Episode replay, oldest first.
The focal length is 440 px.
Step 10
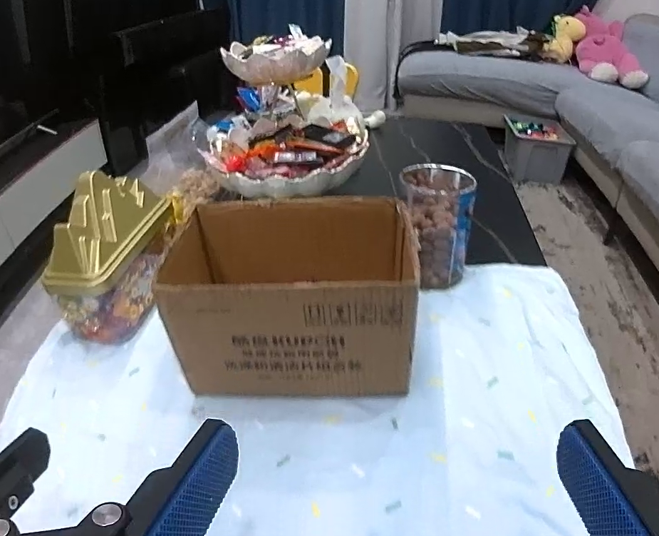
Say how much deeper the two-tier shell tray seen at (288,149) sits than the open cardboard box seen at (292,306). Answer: 31.0 cm.
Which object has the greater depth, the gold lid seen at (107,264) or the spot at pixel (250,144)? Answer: The spot at pixel (250,144).
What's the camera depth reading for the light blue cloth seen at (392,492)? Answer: 34.8 cm.
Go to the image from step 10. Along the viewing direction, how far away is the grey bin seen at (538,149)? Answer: 162.9 cm.
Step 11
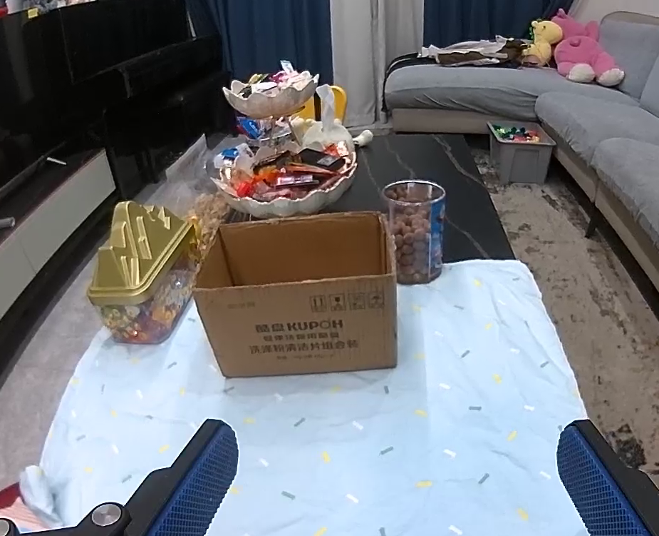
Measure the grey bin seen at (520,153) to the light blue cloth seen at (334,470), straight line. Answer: 172.0 cm.
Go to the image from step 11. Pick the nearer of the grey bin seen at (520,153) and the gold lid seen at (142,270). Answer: The gold lid.
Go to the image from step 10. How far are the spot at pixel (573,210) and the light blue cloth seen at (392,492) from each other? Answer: 153.7 cm.
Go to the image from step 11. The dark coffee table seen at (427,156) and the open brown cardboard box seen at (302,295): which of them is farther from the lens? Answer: The dark coffee table.
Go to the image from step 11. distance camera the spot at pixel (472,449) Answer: 43.4 cm.
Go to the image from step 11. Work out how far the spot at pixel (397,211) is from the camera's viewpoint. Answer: 63.6 cm.
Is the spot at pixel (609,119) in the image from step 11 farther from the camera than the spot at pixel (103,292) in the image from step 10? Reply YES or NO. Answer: YES.
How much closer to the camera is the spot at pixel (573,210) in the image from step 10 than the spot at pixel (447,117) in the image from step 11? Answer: 50.2 cm.
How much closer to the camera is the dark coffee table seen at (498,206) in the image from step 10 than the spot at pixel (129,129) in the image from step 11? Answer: 121.2 cm.
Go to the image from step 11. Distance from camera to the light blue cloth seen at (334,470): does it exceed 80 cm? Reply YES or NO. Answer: NO.
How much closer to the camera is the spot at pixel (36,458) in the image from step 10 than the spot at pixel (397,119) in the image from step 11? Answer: 197.1 cm.
